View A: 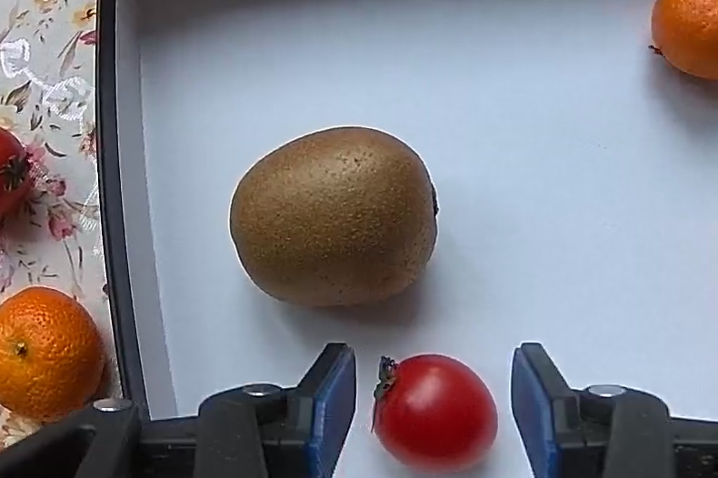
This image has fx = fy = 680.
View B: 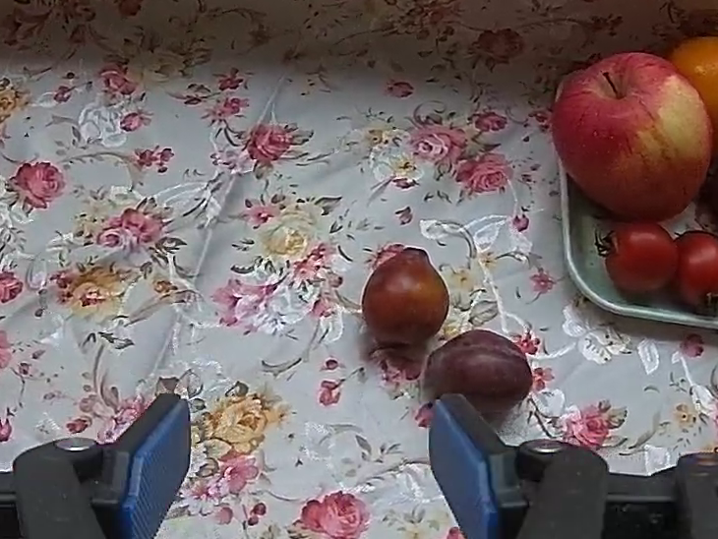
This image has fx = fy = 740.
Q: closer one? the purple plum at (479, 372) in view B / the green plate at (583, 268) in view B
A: the purple plum
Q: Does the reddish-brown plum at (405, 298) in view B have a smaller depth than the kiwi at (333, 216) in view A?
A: nope
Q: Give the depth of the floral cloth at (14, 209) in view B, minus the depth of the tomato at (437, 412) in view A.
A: 0.142 meters
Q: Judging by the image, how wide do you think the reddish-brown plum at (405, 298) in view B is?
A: about 0.036 meters
